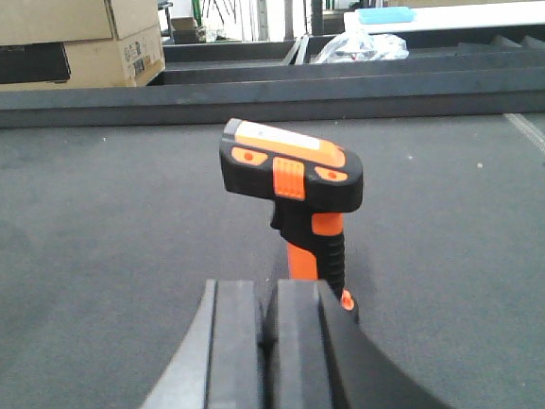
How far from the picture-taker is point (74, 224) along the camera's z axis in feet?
2.015

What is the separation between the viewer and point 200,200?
2.113ft

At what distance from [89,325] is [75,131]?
60.1 centimetres

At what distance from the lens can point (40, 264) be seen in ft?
1.760

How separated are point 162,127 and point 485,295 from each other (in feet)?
2.219

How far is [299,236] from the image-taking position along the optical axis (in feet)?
1.189

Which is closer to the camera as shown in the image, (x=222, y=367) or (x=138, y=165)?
(x=222, y=367)

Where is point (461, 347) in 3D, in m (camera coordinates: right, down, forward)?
(0.156, 0.118, 0.395)

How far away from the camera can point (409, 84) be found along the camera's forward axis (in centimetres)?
84.3

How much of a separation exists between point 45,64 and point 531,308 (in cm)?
93.3

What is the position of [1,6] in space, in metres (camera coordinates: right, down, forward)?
(-0.511, -0.375, 0.865)

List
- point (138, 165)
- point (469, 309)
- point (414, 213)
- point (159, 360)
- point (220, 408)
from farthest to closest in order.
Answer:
point (138, 165) → point (414, 213) → point (469, 309) → point (159, 360) → point (220, 408)

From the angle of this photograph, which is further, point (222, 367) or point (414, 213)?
point (414, 213)

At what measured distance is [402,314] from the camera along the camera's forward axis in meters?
0.431

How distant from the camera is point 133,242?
0.566 meters

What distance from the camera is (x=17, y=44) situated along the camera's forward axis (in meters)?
0.906

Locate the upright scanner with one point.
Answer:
(294, 179)

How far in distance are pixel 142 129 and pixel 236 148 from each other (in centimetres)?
64.8
